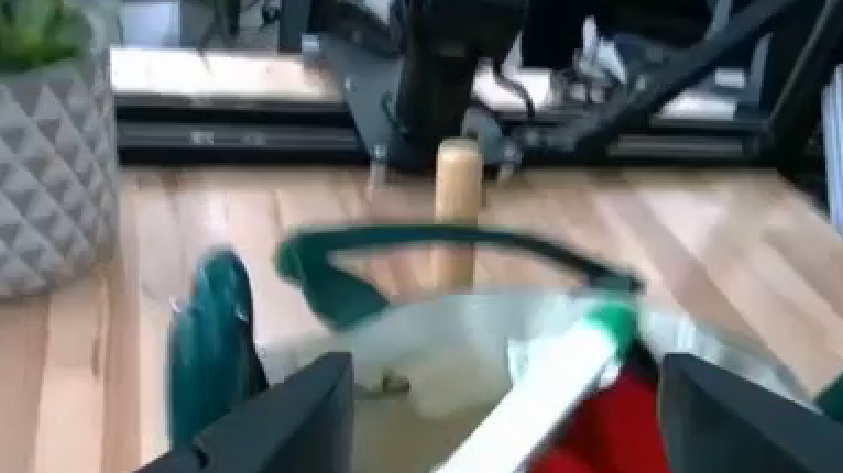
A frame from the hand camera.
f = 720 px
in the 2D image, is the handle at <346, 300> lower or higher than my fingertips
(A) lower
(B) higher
(B) higher
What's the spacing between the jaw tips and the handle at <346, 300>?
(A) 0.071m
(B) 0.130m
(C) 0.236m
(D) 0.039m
(B) 0.130m
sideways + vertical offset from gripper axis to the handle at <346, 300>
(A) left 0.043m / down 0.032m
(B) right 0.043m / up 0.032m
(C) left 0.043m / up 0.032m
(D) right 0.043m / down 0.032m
(A) left 0.043m / down 0.032m
